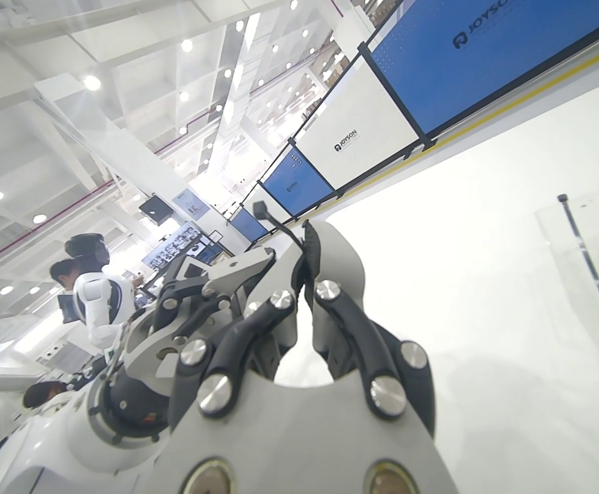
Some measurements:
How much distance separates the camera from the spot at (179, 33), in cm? 339 centimeters.
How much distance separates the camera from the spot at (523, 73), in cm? 138 centimeters.
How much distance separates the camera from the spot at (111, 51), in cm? 314 centimeters.
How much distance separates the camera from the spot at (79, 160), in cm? 407 centimeters.
